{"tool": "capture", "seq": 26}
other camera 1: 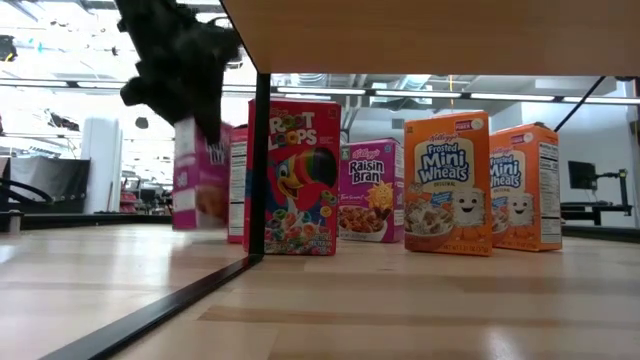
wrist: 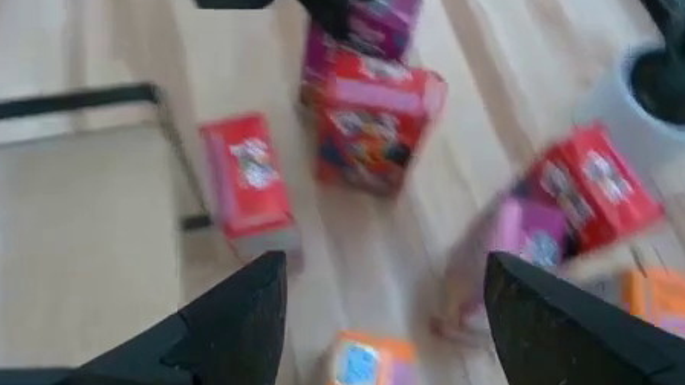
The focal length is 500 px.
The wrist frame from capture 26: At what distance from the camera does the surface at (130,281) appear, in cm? Estimated at 22.5 centimetres.
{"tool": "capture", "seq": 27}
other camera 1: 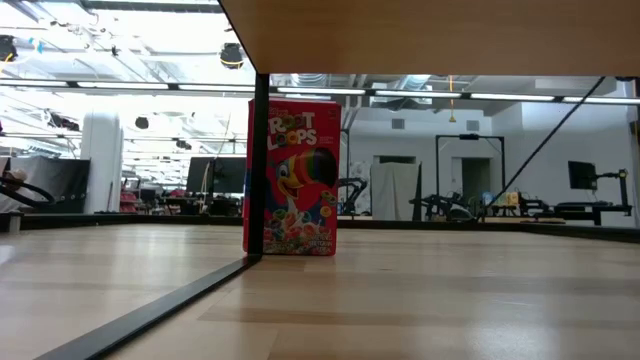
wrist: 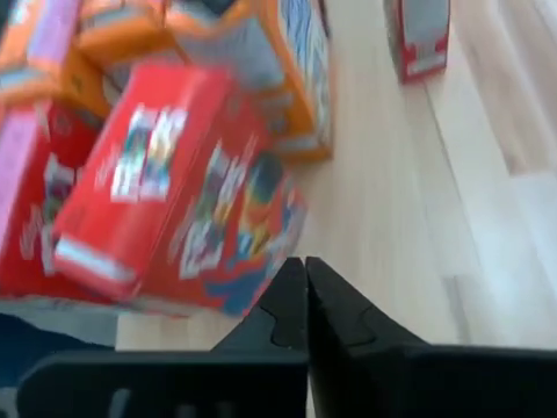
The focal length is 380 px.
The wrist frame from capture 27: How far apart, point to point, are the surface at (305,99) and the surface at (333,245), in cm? My estimate is 7.9 centimetres.
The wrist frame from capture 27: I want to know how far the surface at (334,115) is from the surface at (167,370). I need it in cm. That's roughly 22.4 centimetres.
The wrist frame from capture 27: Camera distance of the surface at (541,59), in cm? The camera is 37.0 centimetres from the surface at (541,59).
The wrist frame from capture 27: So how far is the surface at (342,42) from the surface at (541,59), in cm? Approximately 23.8 centimetres.
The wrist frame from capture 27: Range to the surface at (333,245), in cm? Maybe 20.6 centimetres.
